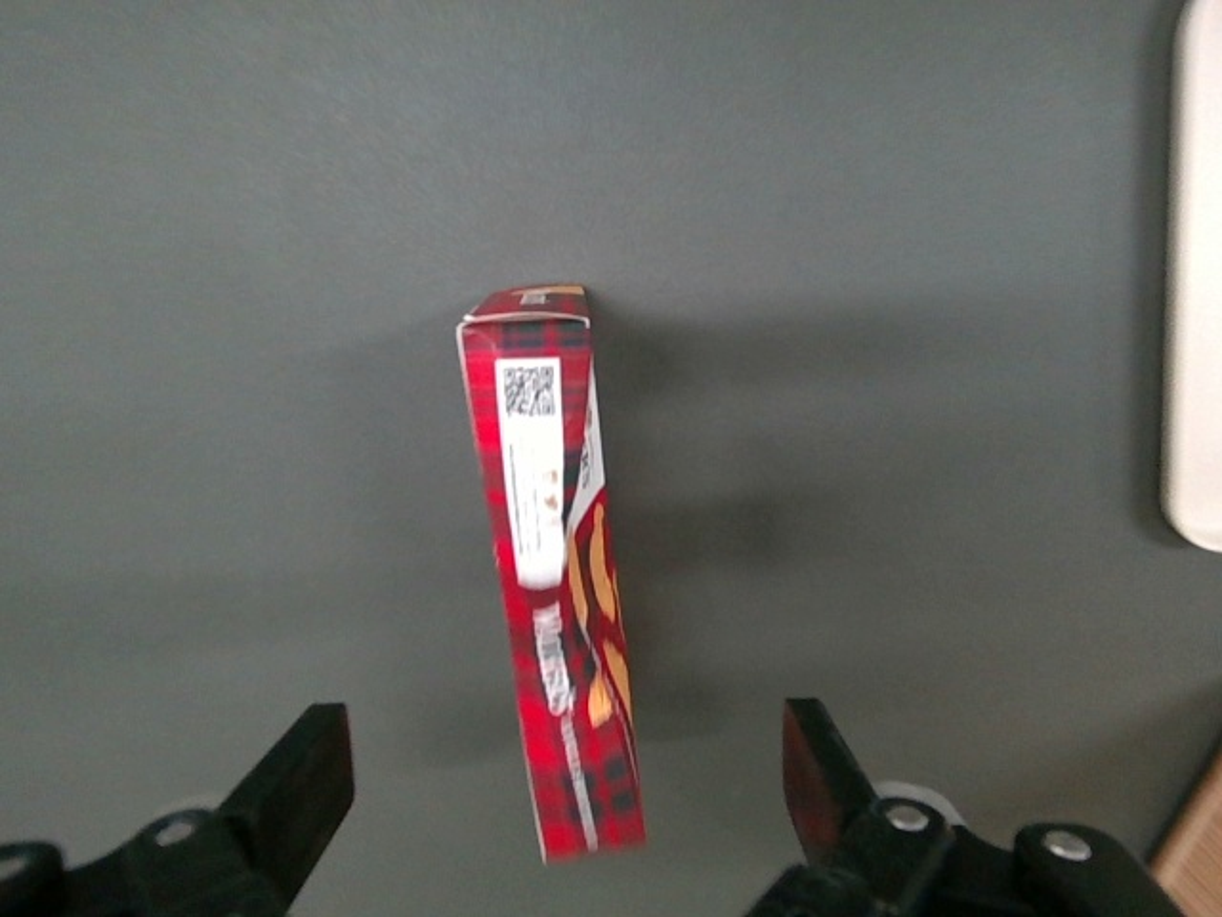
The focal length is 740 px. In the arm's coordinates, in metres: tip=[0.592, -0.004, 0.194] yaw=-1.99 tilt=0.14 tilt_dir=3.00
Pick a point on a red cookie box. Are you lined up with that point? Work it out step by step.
Red cookie box: pixel (556, 608)
Spot straight below the gripper: (567, 554)
Error right in the picture ≈ -0.004 m
Error up in the picture ≈ -0.018 m
Picture right, in the arm's axes = (cos(yaw), sin(yaw)) = (cos(-1.99), sin(-1.99)) = (-0.407, -0.913)
Picture up, in the arm's axes = (-sin(yaw), cos(yaw)) = (0.913, -0.407)
Move = error right × picture right + error up × picture up = -0.004 × (-0.407, -0.913) + (-0.018) × (0.913, -0.407) = (-0.015, 0.011) m
New position = tip + move = (0.592, -0.004) + (-0.015, 0.011) = (0.577, 0.007) m
Length of the move = √((-0.015)² + 0.011²) = 0.019 m
Lined up (within 0.02 m)? 0.019 < 0.02, so yes
